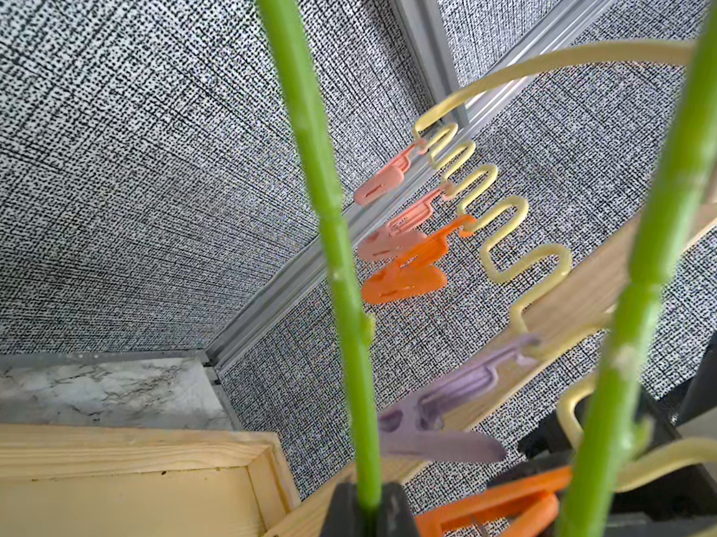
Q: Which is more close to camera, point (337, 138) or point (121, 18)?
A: Point (121, 18).
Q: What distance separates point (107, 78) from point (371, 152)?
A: 11.8 inches.
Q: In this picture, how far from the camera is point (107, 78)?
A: 10.9 inches.
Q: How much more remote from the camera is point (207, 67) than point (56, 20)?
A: 2.8 inches.
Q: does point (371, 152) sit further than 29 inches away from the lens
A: Nope.
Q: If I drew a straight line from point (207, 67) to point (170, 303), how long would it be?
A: 10.8 inches.
